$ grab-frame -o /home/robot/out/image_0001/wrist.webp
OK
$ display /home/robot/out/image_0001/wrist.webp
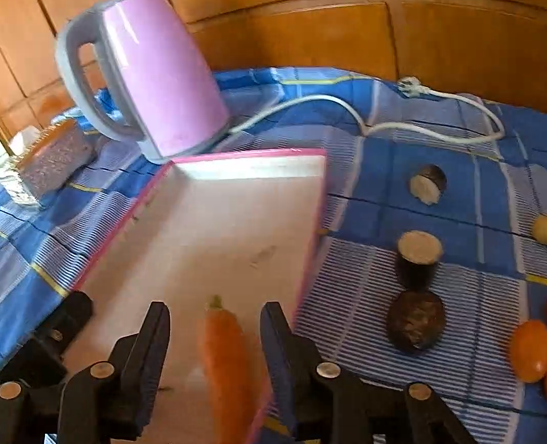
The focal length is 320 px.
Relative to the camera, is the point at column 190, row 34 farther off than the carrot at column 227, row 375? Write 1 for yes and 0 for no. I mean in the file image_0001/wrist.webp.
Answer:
1
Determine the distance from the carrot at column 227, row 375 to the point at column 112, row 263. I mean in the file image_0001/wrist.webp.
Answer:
6.7 in.
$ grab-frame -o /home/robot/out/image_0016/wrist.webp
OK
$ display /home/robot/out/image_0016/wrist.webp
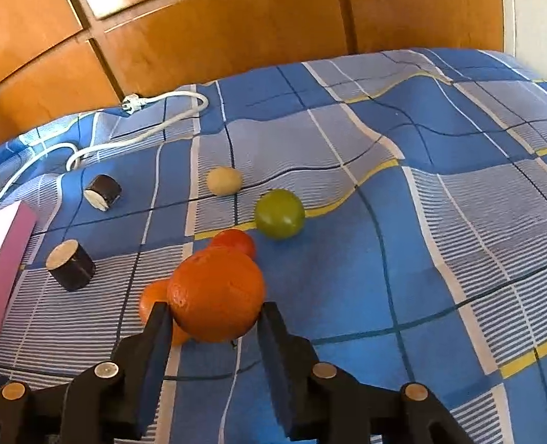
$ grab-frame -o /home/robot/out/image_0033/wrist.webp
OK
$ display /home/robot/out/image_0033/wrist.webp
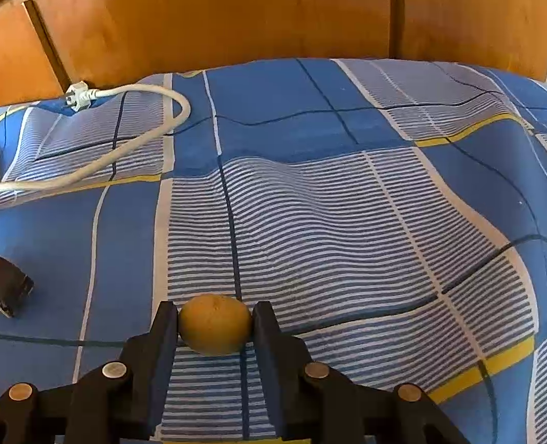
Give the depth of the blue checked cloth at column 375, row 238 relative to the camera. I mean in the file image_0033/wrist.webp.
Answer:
6.1 in.
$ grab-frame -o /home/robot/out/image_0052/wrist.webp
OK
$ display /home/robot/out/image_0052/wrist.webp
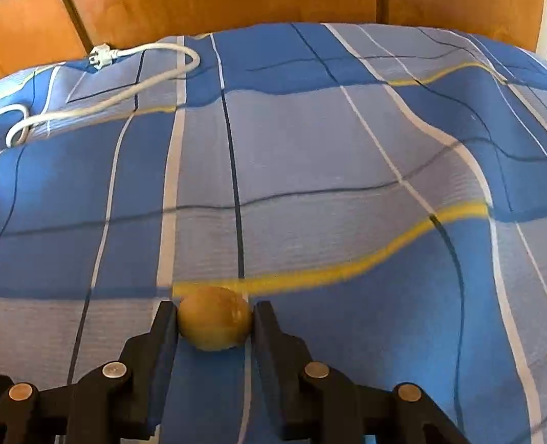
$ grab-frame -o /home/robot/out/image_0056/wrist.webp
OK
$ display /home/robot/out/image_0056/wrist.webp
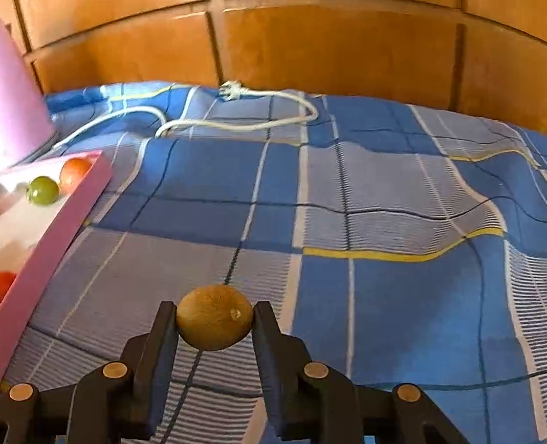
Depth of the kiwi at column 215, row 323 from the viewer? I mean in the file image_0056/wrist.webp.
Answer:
4.1 in.
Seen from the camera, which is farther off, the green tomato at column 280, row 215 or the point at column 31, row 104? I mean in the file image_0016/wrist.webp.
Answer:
The point at column 31, row 104.
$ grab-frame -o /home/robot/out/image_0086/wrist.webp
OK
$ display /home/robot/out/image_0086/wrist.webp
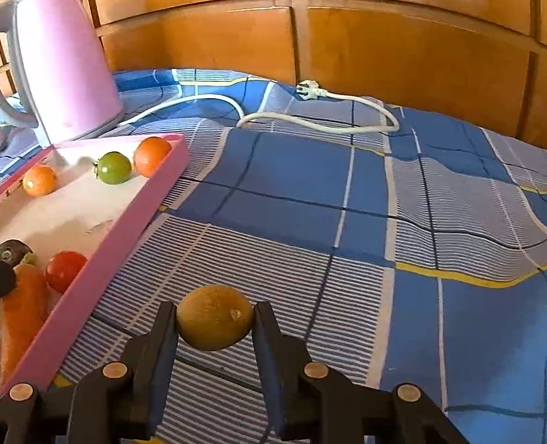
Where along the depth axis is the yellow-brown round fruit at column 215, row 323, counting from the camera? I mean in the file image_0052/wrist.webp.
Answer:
4.1 in.
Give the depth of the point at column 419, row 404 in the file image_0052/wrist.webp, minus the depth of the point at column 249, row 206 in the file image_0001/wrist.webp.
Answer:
-9.2 in.
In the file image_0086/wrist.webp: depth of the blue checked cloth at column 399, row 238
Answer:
8.9 in.
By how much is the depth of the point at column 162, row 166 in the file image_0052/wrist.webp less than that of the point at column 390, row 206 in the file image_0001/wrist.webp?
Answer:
3.4 in.
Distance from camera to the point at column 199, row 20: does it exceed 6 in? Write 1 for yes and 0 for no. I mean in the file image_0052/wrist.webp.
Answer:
1
